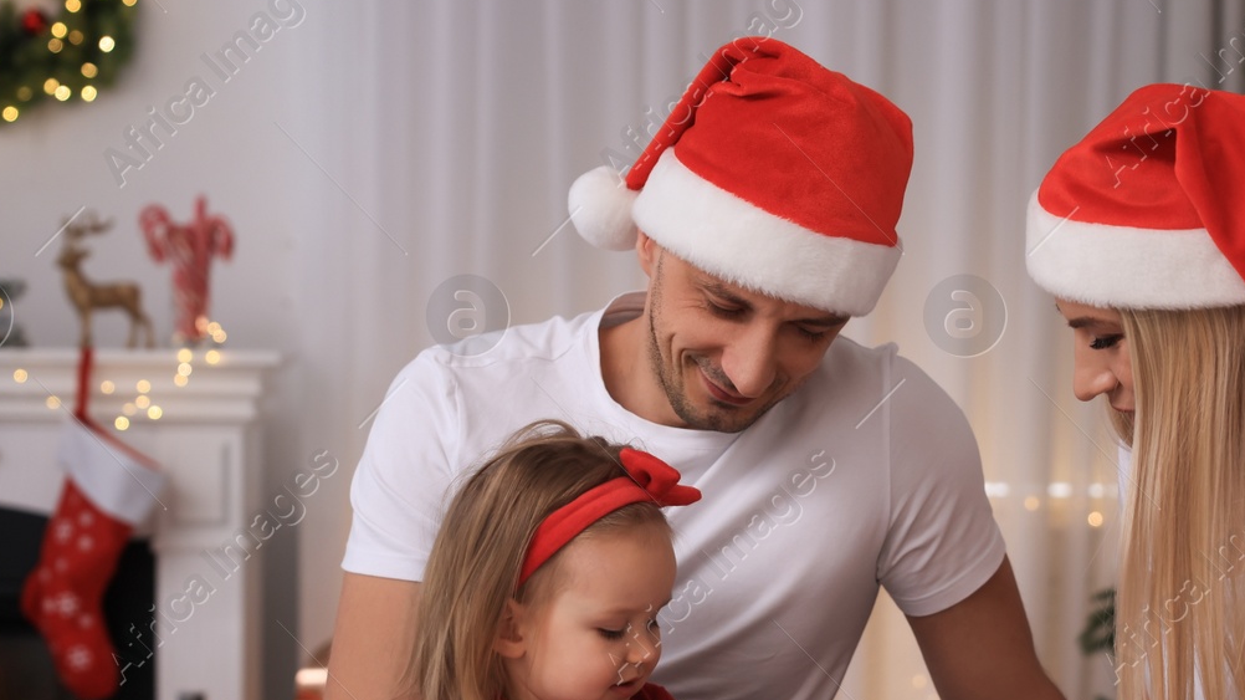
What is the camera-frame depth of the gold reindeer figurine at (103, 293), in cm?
320.7
